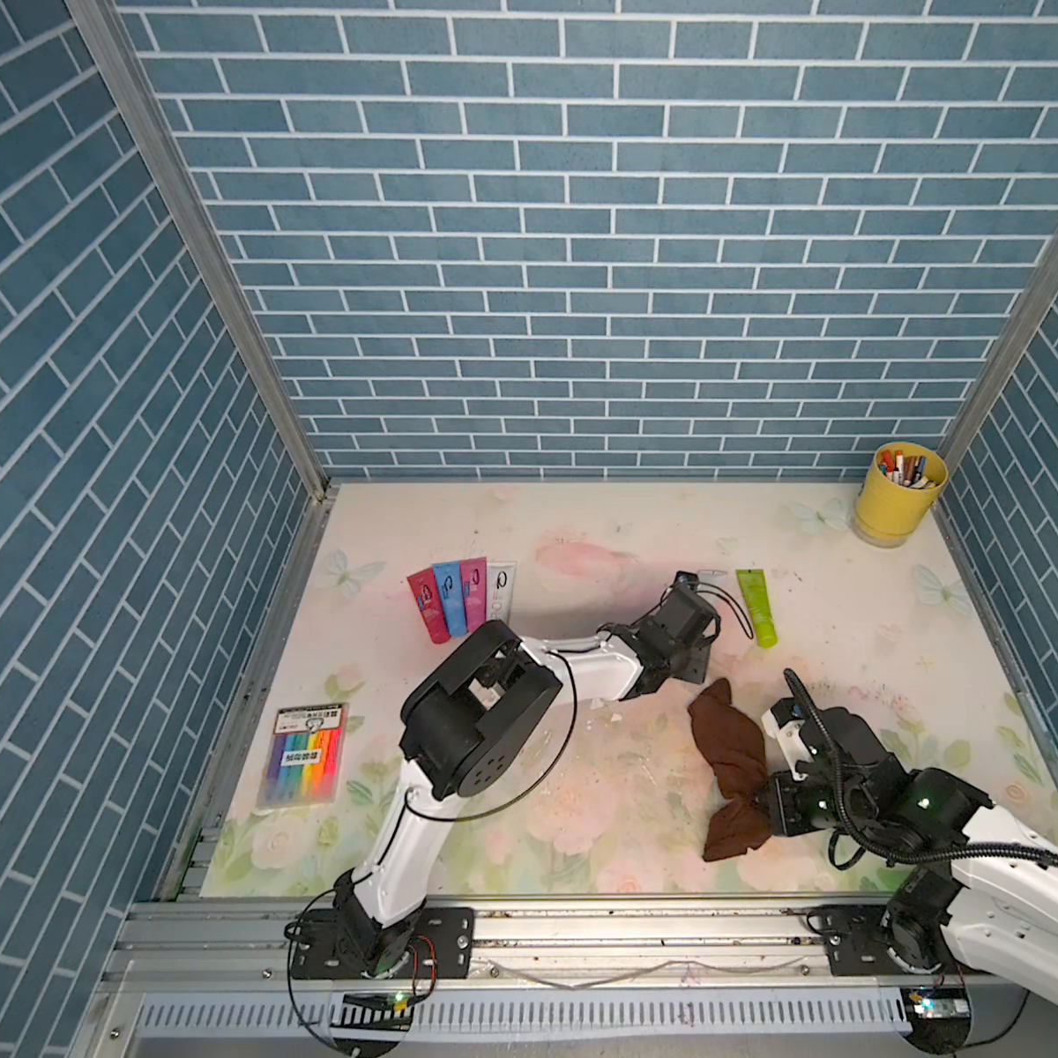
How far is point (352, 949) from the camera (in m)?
0.692
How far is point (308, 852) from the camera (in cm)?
82.0
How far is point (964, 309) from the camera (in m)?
1.000
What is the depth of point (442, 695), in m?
0.564
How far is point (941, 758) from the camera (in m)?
0.901
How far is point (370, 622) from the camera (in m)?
1.032
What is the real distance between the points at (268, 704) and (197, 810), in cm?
16.1
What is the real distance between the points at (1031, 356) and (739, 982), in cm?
98.3
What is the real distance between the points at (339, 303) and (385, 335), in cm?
7.9
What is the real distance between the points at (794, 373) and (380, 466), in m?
0.783
